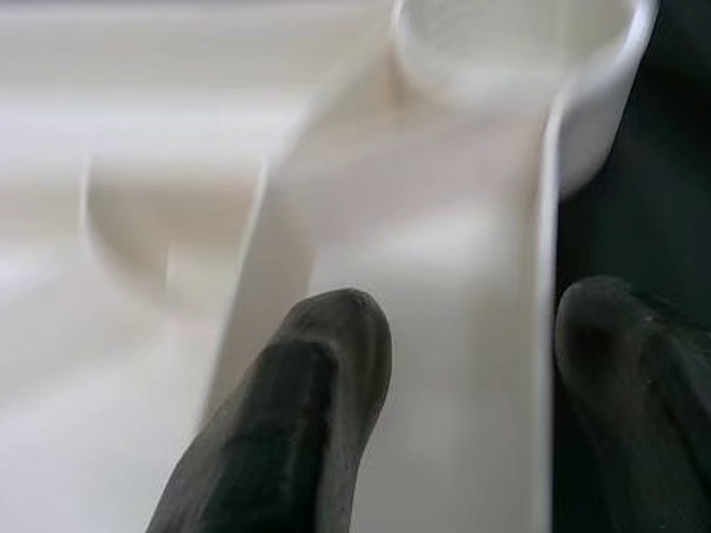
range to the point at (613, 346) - 7.8 cm.
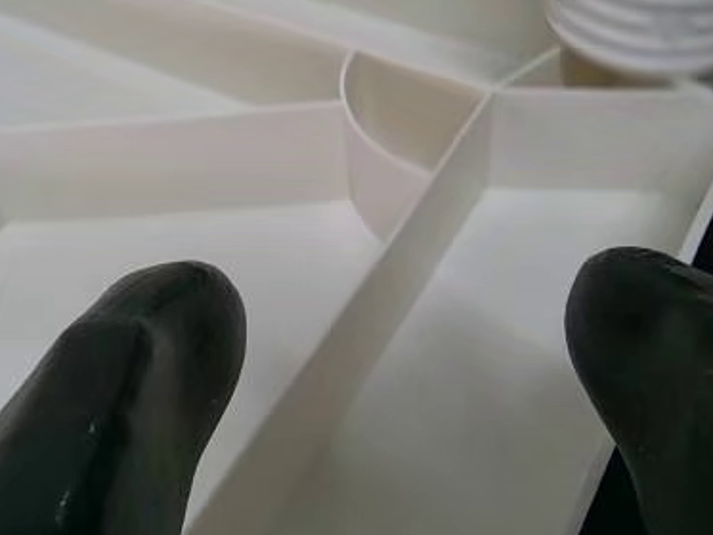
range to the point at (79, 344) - 7.2 cm.
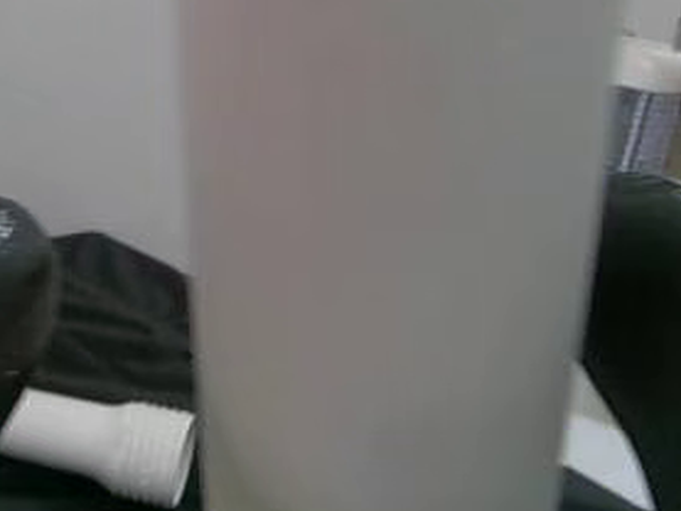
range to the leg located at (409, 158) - 6.9 cm.
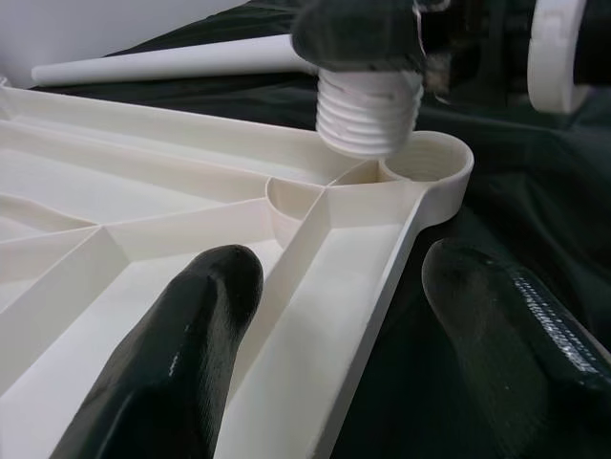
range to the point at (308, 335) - 15.1 cm.
